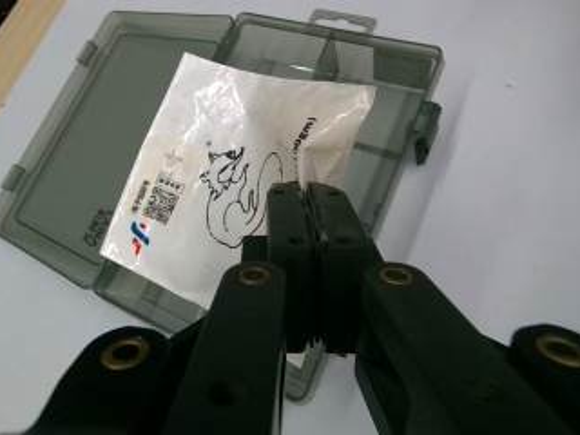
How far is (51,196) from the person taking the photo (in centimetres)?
28.0

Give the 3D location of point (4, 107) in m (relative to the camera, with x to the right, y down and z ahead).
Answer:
(-0.246, -0.095, 0.328)

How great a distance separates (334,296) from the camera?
8.1cm

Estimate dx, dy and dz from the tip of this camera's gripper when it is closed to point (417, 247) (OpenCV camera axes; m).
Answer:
(0.064, 0.010, 0.109)

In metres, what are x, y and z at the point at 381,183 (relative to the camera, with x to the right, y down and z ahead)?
(0.055, -0.020, 0.238)

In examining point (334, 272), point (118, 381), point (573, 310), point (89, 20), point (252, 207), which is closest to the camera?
point (118, 381)

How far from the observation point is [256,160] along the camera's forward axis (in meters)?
0.11

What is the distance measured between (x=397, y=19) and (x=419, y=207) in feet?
0.46

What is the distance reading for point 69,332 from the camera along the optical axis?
24.8 cm

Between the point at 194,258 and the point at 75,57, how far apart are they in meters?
0.31

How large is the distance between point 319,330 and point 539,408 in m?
0.04

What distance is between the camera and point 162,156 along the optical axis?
119 mm

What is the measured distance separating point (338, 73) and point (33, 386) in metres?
0.28

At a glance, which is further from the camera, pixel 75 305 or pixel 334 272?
pixel 75 305

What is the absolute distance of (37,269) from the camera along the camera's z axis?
0.27 m

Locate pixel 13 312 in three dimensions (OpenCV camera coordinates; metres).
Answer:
(-0.189, 0.065, 0.260)

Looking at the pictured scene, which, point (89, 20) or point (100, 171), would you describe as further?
point (89, 20)

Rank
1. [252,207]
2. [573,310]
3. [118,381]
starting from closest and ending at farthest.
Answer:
1. [118,381]
2. [252,207]
3. [573,310]

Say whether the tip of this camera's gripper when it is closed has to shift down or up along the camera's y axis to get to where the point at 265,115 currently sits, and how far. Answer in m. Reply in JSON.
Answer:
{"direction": "up", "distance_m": 0.034}

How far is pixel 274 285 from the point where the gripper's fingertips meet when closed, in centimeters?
4.3

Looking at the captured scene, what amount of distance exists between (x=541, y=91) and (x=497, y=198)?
7.4 centimetres

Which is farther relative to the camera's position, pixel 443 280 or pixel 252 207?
pixel 443 280

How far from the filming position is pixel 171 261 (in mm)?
110

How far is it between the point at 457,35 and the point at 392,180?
4.42 inches

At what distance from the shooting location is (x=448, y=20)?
0.871 feet

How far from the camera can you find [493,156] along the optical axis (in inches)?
9.06

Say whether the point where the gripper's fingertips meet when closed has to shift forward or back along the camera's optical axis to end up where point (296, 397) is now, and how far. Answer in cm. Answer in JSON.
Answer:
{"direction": "forward", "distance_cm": 9.6}
